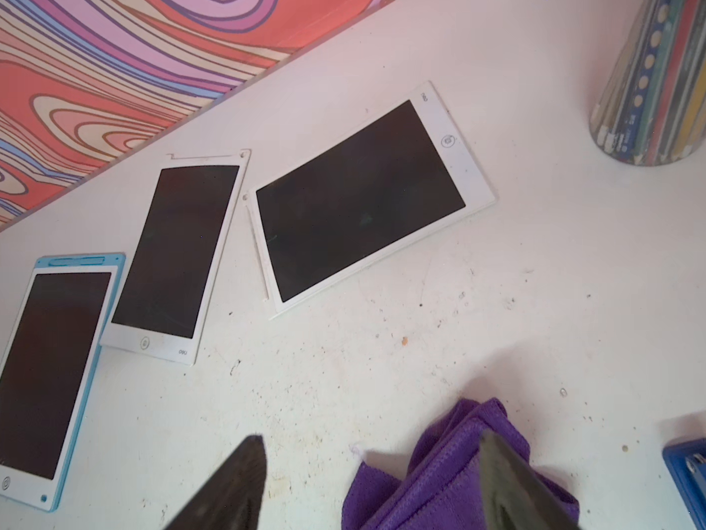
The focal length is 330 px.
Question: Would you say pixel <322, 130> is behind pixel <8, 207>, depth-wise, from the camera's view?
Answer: no

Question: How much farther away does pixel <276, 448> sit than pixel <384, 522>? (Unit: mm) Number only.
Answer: 99

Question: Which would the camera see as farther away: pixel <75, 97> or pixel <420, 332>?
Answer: pixel <75, 97>

